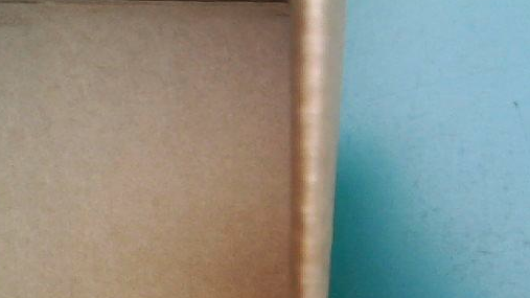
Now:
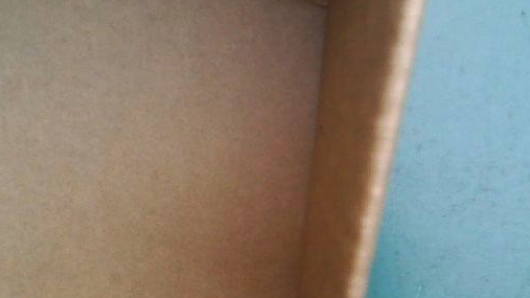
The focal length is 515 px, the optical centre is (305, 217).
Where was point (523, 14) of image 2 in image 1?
[515, 104]
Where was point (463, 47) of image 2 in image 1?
[463, 132]
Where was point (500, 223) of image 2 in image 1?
[498, 282]
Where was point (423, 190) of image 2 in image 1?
[429, 251]
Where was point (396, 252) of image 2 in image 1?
out of view
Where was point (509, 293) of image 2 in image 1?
out of view
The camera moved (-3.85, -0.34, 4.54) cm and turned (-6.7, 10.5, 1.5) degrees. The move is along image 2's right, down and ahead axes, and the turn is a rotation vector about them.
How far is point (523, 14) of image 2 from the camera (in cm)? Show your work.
In image 1: (515, 104)
Lens distortion: small
Without the rotation = (515, 104) rotated by (6.7, -10.5, -1.5) degrees = (413, 43)
Shift in x = 413 - 523 = -110 px
Pixels from centre = 413 - 305 = 108 px
Depth = (focal length * move right - pixels from centre * move ahead) / shift = (515 * (-3.85) - 108 * 4.54) / (-110) = (-1982.75 - 490.32) / (-110) = -2473.07 / (-110) = 22.5 cm
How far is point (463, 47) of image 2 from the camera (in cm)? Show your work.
In image 1: (463, 132)
Lens distortion: small
Without the rotation = (463, 132) rotated by (6.7, -10.5, -1.5) degrees = (364, 70)
Shift in x = 364 - 463 = -99 px
Pixels from centre = 364 - 305 = 59 px
Depth = (focal length * move right - pixels from centre * move ahead) / shift = (515 * (-3.85) - 59 * 4.54) / (-99) = (-1982.75 - 267.86) / (-99) = -2250.61 / (-99) = 22.7 cm
